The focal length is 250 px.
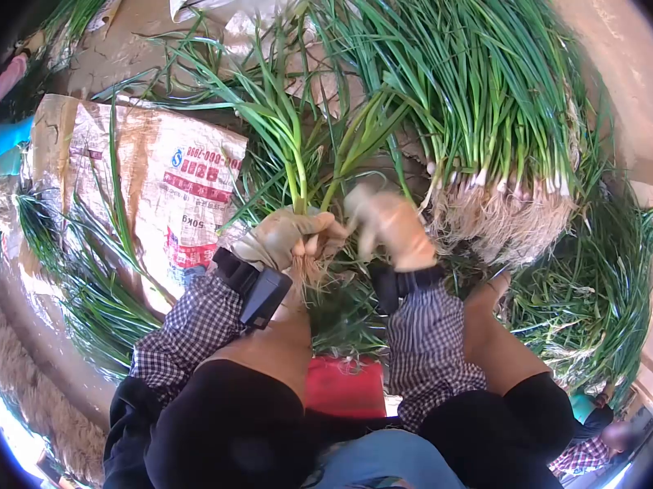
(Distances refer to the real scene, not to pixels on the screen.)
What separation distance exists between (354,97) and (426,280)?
362 mm

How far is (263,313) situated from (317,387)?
34.2 cm

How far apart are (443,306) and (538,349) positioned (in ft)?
1.958

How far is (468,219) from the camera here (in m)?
0.399

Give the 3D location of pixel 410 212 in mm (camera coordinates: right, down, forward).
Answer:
(108, -41, 312)

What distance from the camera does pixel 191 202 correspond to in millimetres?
397

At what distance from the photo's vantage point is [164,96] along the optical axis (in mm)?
396

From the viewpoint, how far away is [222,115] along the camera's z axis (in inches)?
16.41

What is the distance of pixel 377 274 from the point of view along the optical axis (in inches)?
12.69

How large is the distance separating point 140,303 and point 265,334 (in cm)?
41.6

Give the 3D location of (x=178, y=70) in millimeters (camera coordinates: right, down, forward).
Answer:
(-337, -391, 388)

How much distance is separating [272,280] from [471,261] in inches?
16.40

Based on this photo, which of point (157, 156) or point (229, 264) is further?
point (157, 156)

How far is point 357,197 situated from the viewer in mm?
316

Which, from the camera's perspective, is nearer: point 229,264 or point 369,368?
point 229,264

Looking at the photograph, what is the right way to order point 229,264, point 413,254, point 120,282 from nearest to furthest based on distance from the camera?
point 229,264, point 413,254, point 120,282

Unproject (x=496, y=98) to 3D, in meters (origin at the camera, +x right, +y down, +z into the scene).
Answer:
(0.295, -0.258, 0.307)

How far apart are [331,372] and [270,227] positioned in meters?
0.402

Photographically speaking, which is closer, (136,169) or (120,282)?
(136,169)

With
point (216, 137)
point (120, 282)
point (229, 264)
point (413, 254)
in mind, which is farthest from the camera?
point (120, 282)

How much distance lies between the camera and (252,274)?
276 mm

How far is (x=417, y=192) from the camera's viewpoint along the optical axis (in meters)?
0.473

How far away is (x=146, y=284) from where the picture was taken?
463 millimetres
